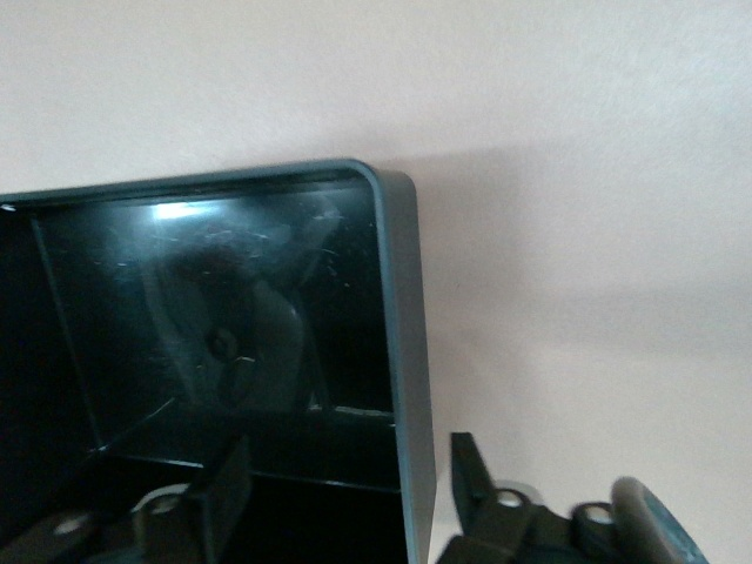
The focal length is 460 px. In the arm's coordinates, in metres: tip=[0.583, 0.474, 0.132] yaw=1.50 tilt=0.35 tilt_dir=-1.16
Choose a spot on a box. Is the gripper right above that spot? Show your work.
Box: pixel (181, 314)
Where the gripper would land: (423, 325)
Error right in the picture ≈ -0.174 m
Error up in the picture ≈ -0.006 m (measured in the arm's xy plane; from this camera angle, the point appears above the landing spot)
Picture right, in the arm's axes = (cos(yaw), sin(yaw)) = (cos(1.50), sin(1.50)) = (0.071, 0.997)
Picture up, in the arm's axes = (-sin(yaw), cos(yaw)) = (-0.997, 0.071)
Move = error right × picture right + error up × picture up = -0.174 × (0.071, 0.997) + (-0.006) × (-0.997, 0.071) = (-0.006, -0.174) m
New position = tip + move = (0.583, 0.474) + (-0.006, -0.174) = (0.577, 0.300) m
Distance to move = √((-0.006)² + (-0.174)²) = 0.174 m
Lined up (within 0.02 m)? 0.174 ≥ 0.02, so no
